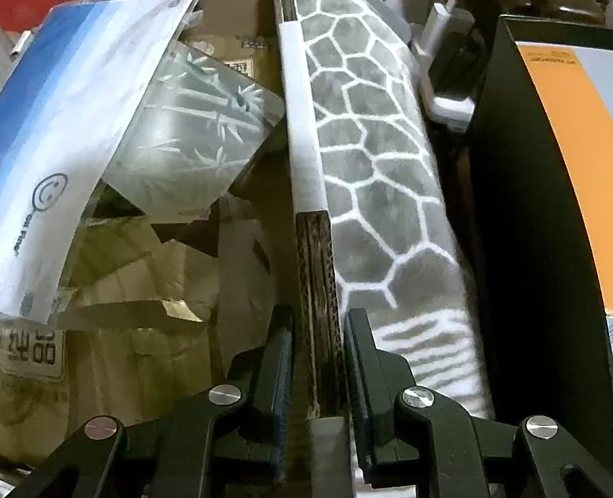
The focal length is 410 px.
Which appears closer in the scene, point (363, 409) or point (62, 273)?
point (363, 409)

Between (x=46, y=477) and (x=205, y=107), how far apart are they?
5.70 inches

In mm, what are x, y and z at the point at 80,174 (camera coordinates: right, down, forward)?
(-81, -25, 127)

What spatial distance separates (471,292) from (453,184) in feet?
0.376

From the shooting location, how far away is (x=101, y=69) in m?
0.154

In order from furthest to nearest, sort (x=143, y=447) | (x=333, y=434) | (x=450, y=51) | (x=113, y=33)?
1. (x=450, y=51)
2. (x=113, y=33)
3. (x=333, y=434)
4. (x=143, y=447)

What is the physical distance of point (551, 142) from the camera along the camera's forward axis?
0.123 meters

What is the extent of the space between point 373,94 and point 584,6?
0.796 feet

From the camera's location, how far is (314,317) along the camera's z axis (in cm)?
10.5

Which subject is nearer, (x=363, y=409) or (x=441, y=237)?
(x=363, y=409)

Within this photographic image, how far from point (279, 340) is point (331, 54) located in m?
0.188

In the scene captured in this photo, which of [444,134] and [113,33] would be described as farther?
[444,134]

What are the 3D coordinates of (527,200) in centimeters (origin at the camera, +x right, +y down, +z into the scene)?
(9.3, -1.9, 15.2)

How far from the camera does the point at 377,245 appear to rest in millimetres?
170

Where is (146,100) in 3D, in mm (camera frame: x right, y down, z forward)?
(-65, -59, 148)

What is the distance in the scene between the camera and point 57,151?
134 mm

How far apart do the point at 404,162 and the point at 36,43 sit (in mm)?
211

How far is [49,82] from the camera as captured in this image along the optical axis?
0.154 meters

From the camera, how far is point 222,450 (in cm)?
6.9

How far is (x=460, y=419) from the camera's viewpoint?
0.230 feet

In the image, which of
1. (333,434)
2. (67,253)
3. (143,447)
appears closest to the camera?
(143,447)

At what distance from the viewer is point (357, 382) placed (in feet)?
0.279

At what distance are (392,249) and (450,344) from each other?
0.046 metres
